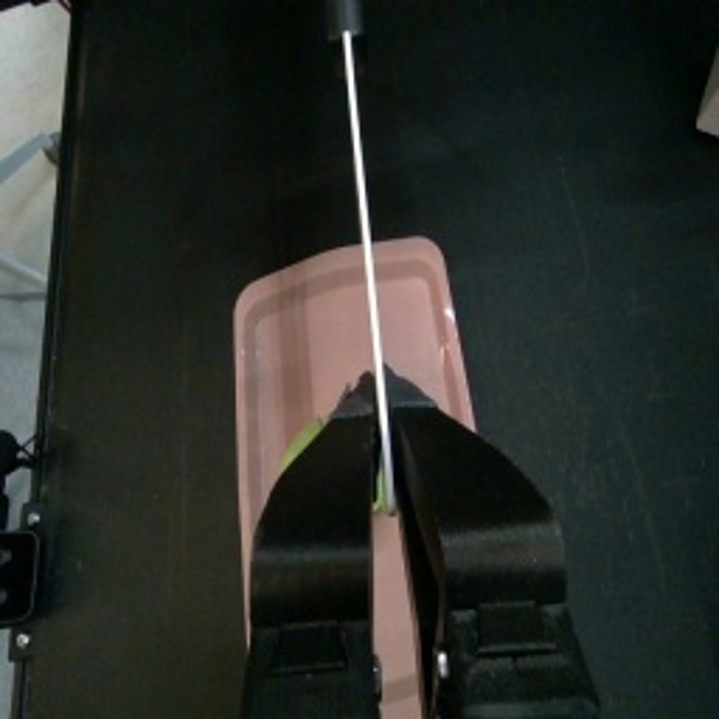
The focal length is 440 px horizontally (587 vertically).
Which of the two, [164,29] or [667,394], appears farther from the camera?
[164,29]

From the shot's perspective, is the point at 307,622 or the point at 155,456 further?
the point at 155,456

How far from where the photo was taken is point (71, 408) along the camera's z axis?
0.321m

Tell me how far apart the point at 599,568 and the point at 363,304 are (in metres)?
0.184

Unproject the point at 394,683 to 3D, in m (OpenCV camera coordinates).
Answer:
(0.020, 0.133, 0.240)

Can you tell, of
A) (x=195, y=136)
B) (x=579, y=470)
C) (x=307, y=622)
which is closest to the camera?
(x=307, y=622)

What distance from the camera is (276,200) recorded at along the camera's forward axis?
34.1 centimetres

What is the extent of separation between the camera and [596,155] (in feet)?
1.012

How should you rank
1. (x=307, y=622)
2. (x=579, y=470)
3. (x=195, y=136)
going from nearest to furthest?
(x=307, y=622) < (x=579, y=470) < (x=195, y=136)

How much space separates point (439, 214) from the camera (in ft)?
1.034

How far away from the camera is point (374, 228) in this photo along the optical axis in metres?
0.320

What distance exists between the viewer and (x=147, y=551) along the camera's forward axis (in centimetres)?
28.3

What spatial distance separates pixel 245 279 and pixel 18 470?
0.192 metres

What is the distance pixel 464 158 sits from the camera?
1.066 ft

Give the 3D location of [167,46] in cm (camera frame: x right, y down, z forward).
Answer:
(-18.1, -22.3, 41.3)

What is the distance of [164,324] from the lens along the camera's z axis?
0.327 metres

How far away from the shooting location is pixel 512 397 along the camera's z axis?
272 millimetres

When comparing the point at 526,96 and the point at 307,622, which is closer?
the point at 307,622

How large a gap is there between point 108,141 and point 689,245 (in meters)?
0.460

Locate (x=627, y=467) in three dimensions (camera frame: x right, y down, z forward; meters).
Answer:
(0.155, 0.046, 0.251)

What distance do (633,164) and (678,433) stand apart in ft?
0.468

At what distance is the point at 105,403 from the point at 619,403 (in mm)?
344

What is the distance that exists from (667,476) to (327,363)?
0.207 meters
